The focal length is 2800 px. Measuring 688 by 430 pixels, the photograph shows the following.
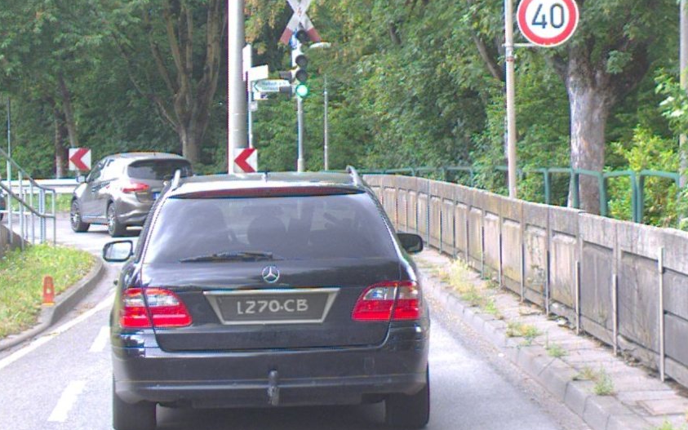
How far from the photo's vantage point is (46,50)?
222ft

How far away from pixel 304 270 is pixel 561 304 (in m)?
10.0

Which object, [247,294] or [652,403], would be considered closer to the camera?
[247,294]

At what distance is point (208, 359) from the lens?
47.4ft

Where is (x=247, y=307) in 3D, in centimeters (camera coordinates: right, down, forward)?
(-50, 47, 1445)

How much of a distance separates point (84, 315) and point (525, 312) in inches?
198

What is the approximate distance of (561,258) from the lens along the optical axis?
77.5 feet

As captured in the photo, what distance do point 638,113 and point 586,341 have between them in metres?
28.3

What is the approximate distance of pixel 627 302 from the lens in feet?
63.8

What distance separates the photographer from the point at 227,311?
1449 centimetres

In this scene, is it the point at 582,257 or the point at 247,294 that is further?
the point at 582,257

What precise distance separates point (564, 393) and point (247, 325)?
4461 millimetres

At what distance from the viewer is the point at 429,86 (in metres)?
57.2

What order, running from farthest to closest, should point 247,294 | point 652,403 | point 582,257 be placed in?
point 582,257
point 652,403
point 247,294

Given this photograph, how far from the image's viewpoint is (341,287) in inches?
569

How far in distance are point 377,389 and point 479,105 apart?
1656 inches

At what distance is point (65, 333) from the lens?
24.6m

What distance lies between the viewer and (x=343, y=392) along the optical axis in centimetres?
1438

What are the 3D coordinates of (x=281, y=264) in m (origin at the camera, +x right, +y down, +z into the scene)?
(-0.32, 0.25, 14.39)

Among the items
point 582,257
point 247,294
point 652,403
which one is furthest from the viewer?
point 582,257

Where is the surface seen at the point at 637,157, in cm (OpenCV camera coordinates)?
(476, -93, 4547)

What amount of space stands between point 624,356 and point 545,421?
3139 millimetres
